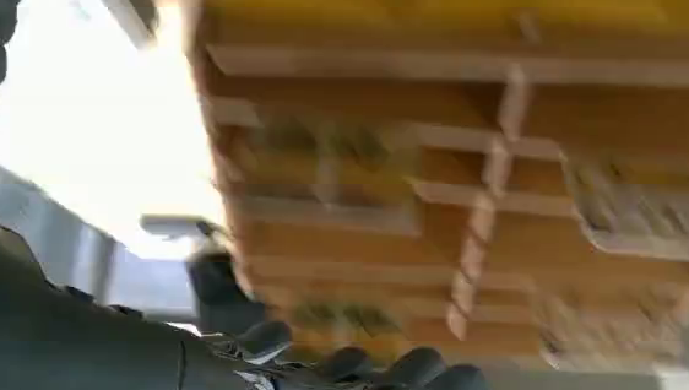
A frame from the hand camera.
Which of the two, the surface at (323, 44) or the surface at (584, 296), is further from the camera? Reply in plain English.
The surface at (584, 296) is deeper.
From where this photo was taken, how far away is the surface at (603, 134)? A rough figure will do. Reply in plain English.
The depth is 17 cm.
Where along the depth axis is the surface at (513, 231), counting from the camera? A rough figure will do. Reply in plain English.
Approximately 23 cm.
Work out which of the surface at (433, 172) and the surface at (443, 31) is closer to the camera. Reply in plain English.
That would be the surface at (443, 31).
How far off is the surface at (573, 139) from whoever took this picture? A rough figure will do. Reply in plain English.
Roughly 17 cm from the viewpoint.
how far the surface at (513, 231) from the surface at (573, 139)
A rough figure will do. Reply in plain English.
About 7 cm, straight-line.
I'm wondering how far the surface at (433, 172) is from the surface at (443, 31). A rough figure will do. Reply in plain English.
Around 5 cm, point to point.
